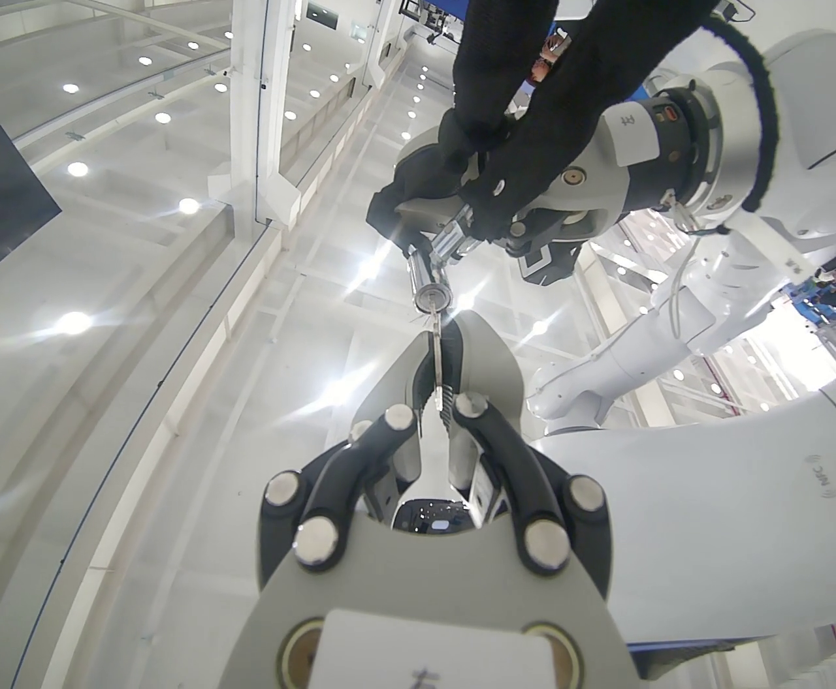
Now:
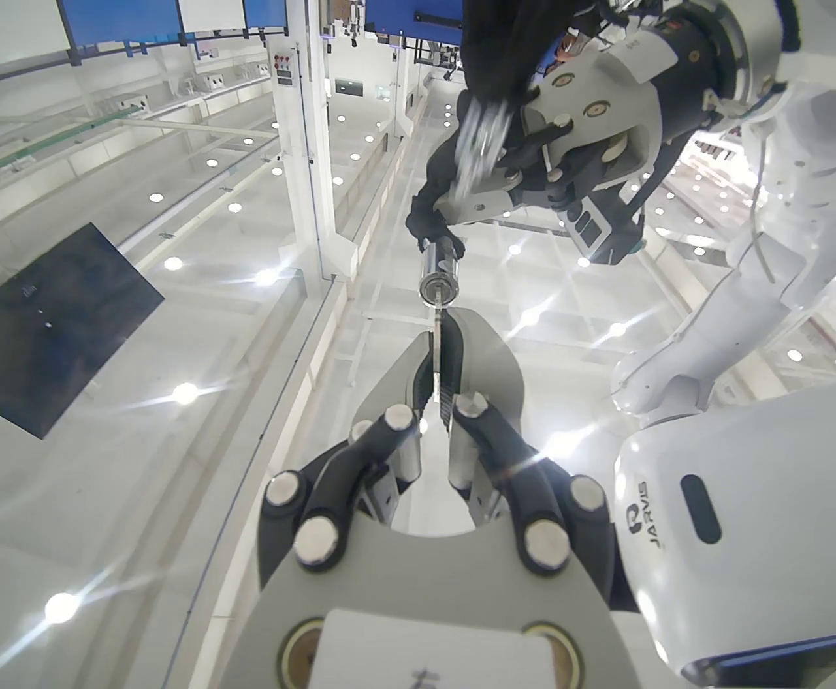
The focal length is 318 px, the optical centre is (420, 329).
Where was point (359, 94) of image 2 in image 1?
[332, 26]
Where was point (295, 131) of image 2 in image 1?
[250, 47]
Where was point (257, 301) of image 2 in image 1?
[174, 231]
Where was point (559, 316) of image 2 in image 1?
[492, 306]
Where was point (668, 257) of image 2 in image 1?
[595, 270]
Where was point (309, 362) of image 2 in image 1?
[227, 310]
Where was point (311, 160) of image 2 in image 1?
[263, 85]
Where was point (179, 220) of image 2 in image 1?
[94, 121]
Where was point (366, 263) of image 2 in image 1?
[308, 214]
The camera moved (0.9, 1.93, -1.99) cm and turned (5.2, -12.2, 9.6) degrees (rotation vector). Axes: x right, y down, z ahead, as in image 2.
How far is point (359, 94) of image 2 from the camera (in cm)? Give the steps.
In image 1: (332, 26)
Lens distortion: too large to triangulate
Depth by eye: about 582.0 cm
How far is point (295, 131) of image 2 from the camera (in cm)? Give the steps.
In image 1: (250, 47)
Lens distortion: too large to triangulate
Depth by eye: about 386.5 cm
